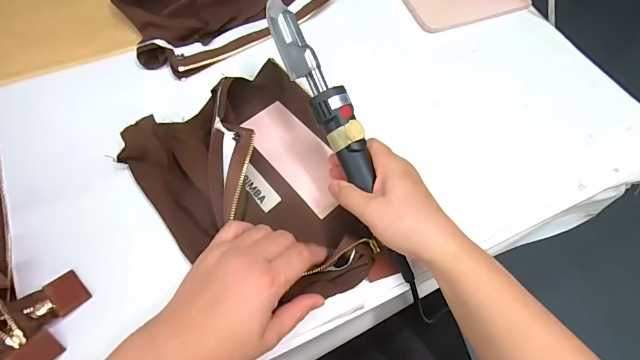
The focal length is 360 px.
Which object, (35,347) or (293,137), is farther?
(293,137)

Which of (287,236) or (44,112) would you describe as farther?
(44,112)

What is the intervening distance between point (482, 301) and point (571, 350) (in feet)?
0.224

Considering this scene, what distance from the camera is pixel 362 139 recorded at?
1.083 ft

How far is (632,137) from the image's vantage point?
446mm

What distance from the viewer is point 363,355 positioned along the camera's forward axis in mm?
497

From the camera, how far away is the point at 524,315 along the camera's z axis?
26.9cm

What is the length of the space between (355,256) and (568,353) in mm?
174

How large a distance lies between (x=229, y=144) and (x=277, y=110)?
0.102 metres

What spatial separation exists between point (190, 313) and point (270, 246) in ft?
0.242

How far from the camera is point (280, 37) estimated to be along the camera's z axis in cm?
35.7

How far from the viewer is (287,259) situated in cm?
28.1

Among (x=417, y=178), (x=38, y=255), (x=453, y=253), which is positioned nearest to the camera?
(x=453, y=253)

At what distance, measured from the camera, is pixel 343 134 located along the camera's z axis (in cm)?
32.8

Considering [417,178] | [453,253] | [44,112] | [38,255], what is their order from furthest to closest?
[44,112] → [38,255] → [417,178] → [453,253]

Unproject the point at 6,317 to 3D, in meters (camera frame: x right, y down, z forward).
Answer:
(-0.261, 0.114, 0.305)

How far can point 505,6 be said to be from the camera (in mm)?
531

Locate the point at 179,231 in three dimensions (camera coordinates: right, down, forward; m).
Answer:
(-0.139, 0.051, 0.360)

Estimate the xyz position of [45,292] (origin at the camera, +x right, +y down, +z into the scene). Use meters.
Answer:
(-0.247, 0.101, 0.329)

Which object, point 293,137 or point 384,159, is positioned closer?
point 384,159

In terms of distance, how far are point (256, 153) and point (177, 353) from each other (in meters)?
0.215

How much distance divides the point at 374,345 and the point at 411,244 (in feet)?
0.889

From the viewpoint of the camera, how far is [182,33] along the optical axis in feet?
1.512
